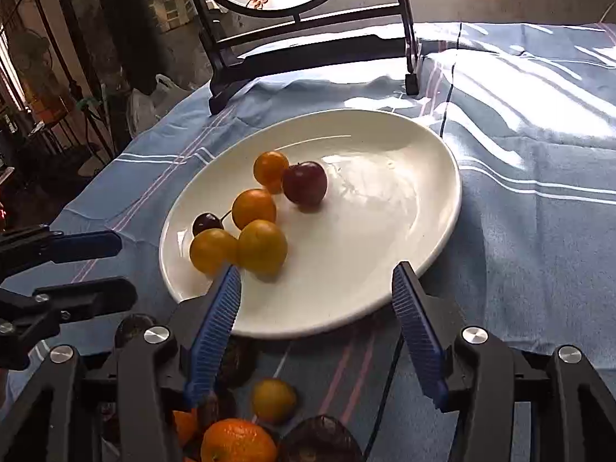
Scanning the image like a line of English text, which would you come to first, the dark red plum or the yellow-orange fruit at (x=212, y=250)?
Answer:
the yellow-orange fruit
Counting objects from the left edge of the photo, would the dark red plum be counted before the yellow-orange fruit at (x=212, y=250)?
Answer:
no
